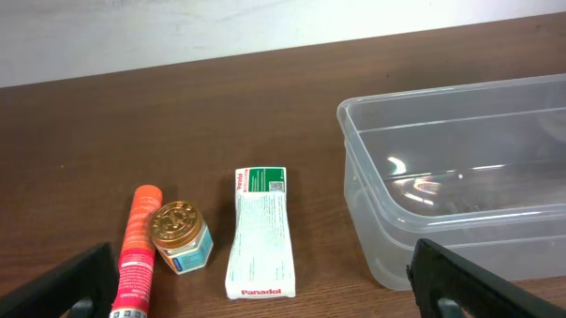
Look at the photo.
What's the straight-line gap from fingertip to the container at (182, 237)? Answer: 15 centimeters
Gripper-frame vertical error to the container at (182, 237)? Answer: down by 9 centimeters
